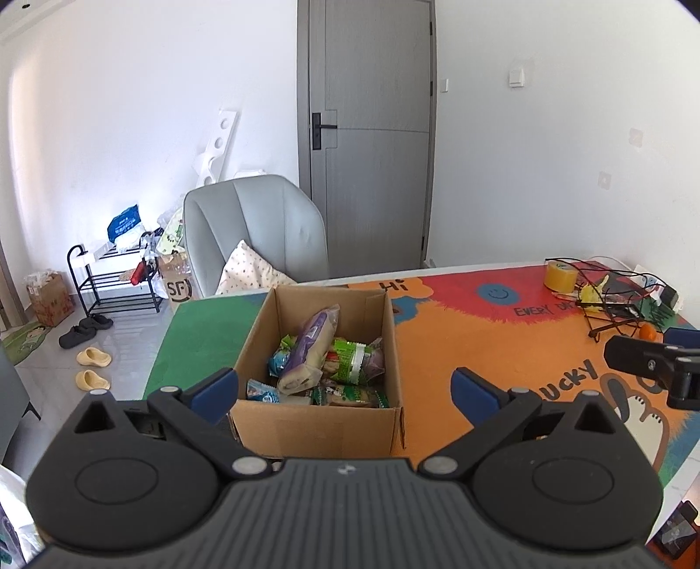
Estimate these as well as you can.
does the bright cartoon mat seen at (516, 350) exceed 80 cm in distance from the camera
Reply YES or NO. NO
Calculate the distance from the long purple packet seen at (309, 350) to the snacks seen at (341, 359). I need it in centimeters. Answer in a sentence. A string stretched from the long purple packet seen at (309, 350) to the snacks seen at (341, 359) would measure 3.7 cm.
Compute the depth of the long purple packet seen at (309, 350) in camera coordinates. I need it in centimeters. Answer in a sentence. From where the picture was taken, the long purple packet seen at (309, 350) is about 34.7 cm away.
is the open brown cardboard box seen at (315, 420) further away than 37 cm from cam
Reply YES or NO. NO
